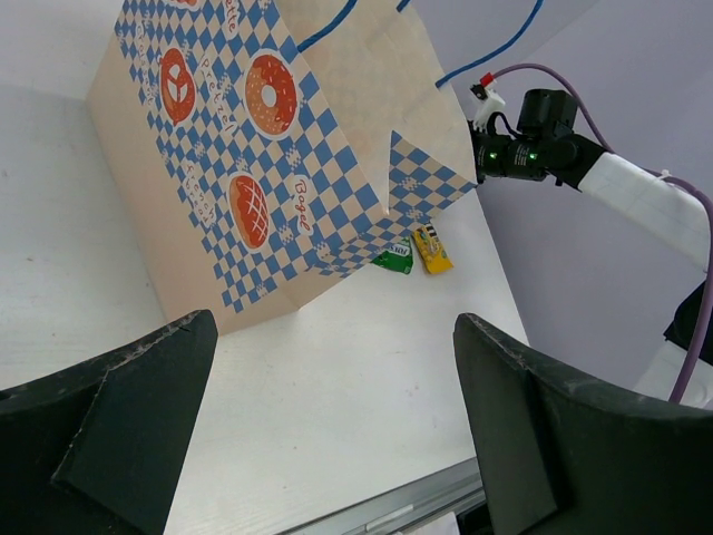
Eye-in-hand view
depth reading for the surface at [426, 96] - 0.35 meters.
3D dist the surface at [427, 105] to the surface at [648, 291] - 0.59 meters.
estimated depth of the surface at [427, 105] - 0.35 meters.
the surface at [435, 504] depth value - 0.53 meters.
depth at the surface at [648, 291] - 0.72 meters.
depth to the surface at [243, 350] - 0.45 meters.
